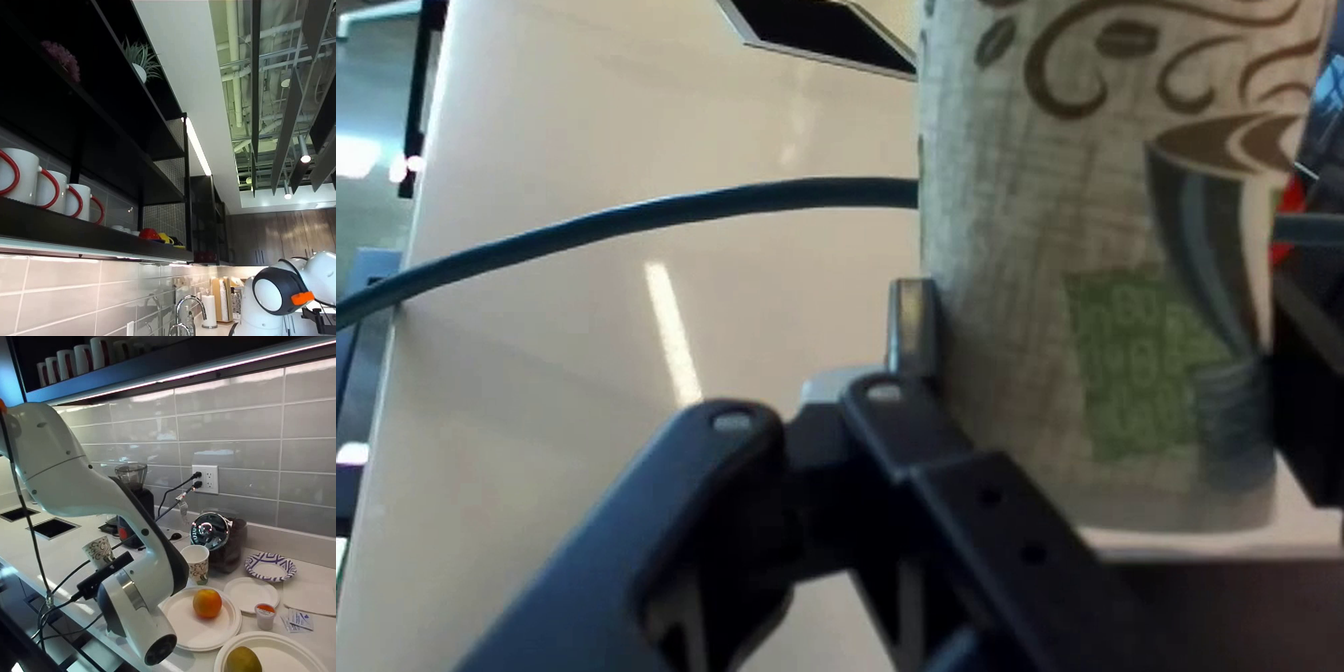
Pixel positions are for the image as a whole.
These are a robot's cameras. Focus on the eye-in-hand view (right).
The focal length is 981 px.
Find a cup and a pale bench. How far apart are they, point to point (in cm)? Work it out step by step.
Cup: pixel (1112, 137), depth ≈ 13.5 cm
Pale bench: pixel (617, 109), depth ≈ 53.5 cm
Difference in the image plane ≈ 19.6 cm
Depth difference = 53.5 − 13.5 = 40.0 cm
Straight-line distance = √(difference in the image plane² + depth difference²) = √(19.6² + 40.0²) = 44.5 cm
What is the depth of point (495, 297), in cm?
33.1
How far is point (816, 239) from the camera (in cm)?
45.6
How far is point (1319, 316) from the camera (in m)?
0.147
